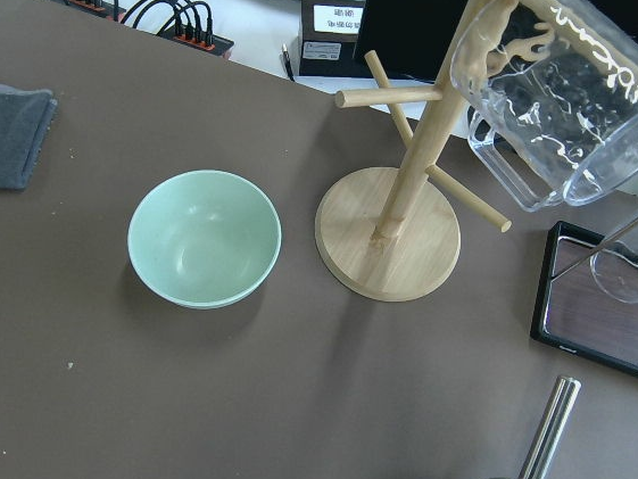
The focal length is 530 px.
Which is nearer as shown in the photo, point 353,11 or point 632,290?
point 632,290

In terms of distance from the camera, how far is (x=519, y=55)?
271 millimetres

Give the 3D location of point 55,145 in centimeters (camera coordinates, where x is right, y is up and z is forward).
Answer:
(-28.2, 10.1, 55.5)

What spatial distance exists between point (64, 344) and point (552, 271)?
0.470m

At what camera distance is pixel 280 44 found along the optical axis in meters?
0.780

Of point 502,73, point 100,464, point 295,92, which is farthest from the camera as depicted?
point 295,92

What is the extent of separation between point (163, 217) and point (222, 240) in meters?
0.060

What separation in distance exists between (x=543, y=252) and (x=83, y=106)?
0.523 metres

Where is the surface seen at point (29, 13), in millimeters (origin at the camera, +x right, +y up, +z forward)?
(-352, 275, 629)

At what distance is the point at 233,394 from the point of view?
18.27 inches

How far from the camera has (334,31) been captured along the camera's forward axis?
2.336 ft

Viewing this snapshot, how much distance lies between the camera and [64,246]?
507 millimetres

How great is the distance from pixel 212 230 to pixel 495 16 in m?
0.327

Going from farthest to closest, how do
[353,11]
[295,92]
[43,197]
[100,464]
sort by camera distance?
[353,11], [295,92], [43,197], [100,464]

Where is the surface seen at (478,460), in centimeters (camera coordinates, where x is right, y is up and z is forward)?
(13.9, -19.3, 46.2)

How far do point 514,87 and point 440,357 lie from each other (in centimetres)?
29.5

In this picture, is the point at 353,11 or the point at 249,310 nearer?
the point at 249,310

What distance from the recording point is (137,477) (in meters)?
0.428

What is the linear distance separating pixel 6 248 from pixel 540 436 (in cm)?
50.9

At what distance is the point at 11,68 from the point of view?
1.939ft

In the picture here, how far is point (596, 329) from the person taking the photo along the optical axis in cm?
51.7

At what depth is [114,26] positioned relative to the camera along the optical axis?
2.078 ft

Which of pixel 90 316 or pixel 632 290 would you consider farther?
pixel 632 290
